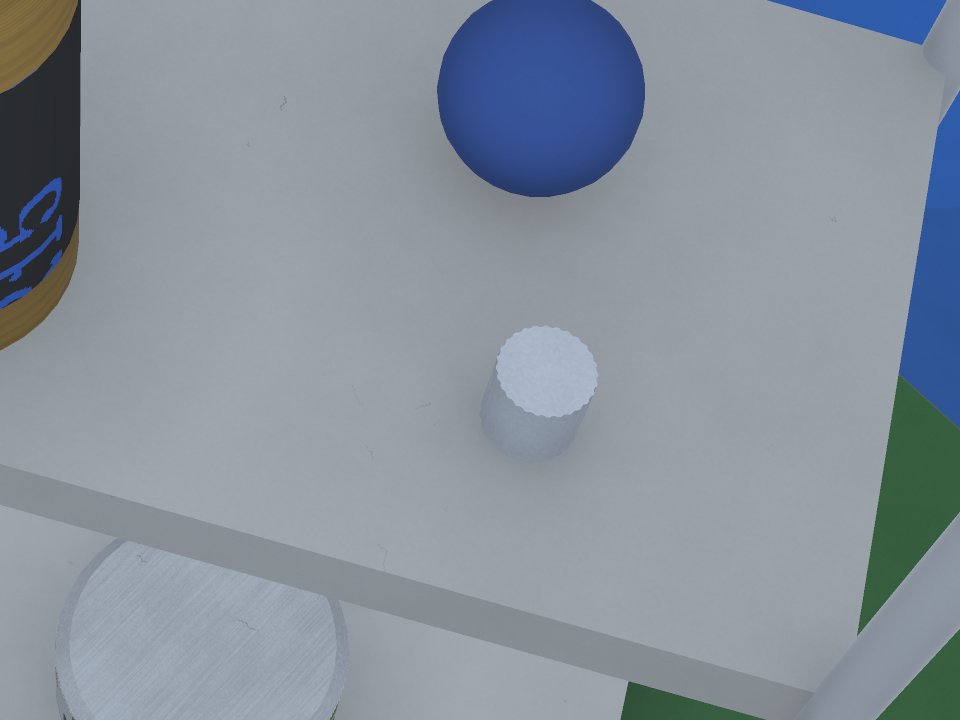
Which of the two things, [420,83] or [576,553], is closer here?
[576,553]

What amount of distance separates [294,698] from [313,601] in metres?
0.03

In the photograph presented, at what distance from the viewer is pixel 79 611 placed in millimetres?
656

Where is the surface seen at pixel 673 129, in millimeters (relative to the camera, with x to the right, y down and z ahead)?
(39, -47, 461)

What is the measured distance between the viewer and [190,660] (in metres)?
0.65

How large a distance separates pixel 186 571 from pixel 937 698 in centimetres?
25.3

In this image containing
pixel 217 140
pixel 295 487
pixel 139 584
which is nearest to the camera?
pixel 295 487

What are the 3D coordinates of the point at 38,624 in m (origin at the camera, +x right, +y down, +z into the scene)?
(-0.134, 0.080, 0.689)

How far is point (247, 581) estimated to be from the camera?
0.67 m

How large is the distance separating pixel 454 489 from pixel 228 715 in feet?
0.84

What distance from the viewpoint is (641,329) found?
437mm

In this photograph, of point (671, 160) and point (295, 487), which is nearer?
point (295, 487)

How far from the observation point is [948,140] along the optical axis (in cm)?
103.0

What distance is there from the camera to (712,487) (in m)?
0.42

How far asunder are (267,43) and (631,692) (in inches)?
13.16

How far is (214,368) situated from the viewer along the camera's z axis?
419 millimetres

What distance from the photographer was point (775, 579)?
0.42 metres
